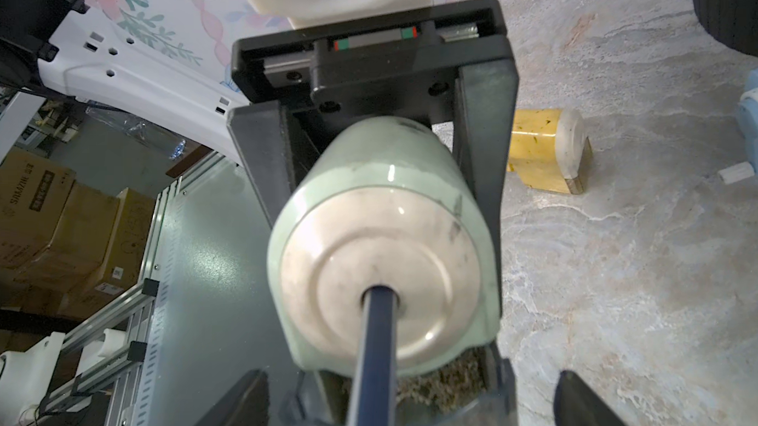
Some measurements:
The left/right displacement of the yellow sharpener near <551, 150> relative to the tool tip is 112 millimeters to the right.
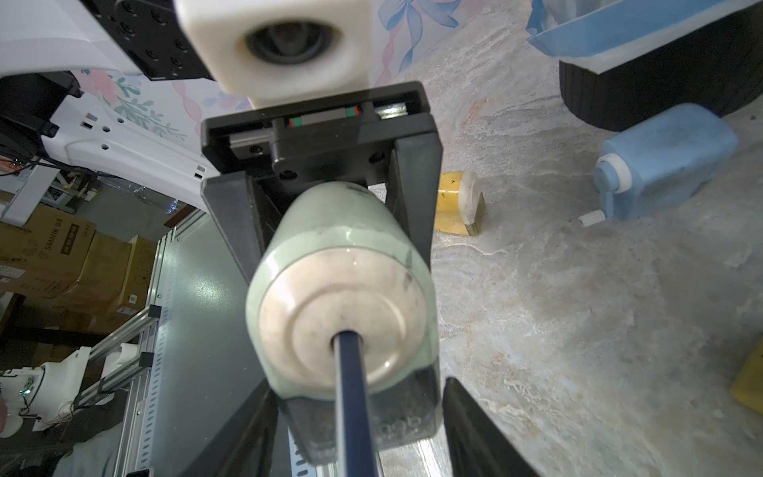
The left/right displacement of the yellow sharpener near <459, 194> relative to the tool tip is 101 millimeters to the right.
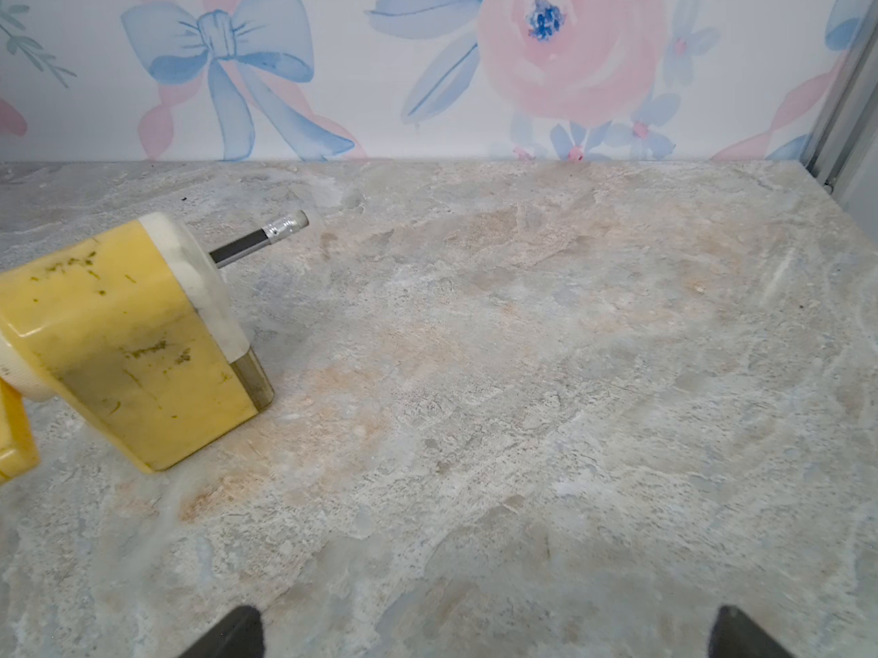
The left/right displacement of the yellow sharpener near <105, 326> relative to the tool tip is 132 millimeters to the left.
